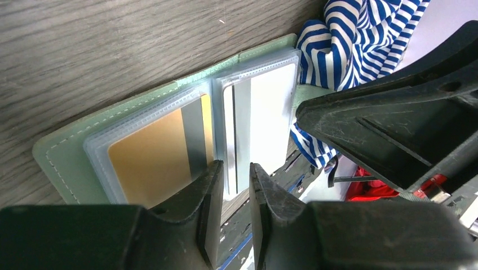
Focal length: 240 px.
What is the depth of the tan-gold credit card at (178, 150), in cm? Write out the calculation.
Physical span: about 5.1 cm
Edges: (119, 182), (212, 132)
Apparent span = sqrt((212 - 119)^2 + (182 - 132)^2) = 106 px
Distance from the camera = focal length * physical span / apparent span = 240 * 5.1 / 106 = 11.5 cm
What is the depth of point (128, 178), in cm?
10.4
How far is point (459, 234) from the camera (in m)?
0.032
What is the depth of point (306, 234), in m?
0.038
